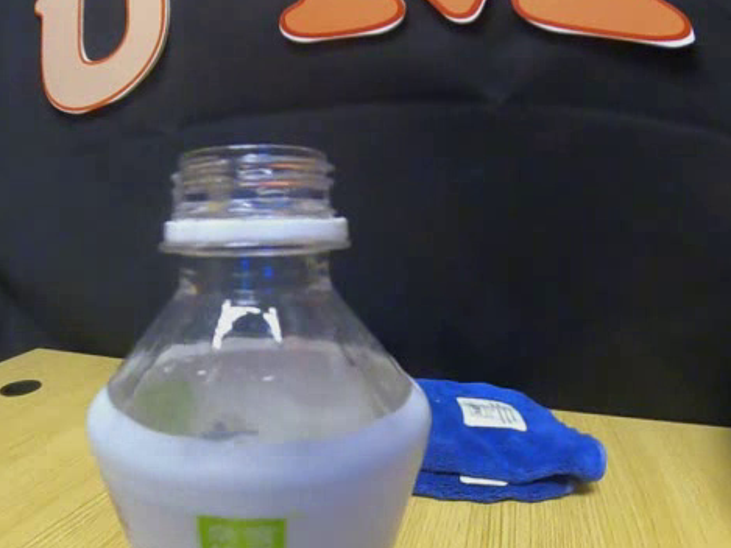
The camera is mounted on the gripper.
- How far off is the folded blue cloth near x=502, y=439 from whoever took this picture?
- Estimated at 11.0 inches.
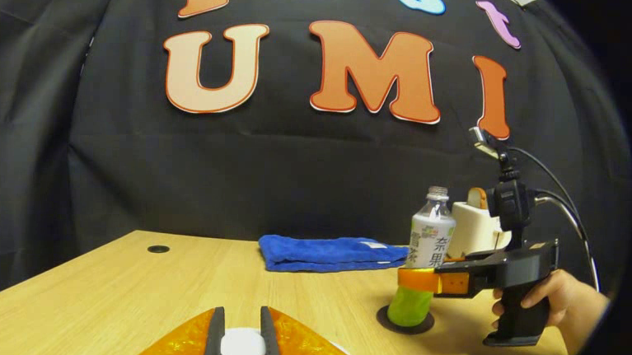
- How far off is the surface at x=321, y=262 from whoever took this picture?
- Estimated at 21.1 inches.
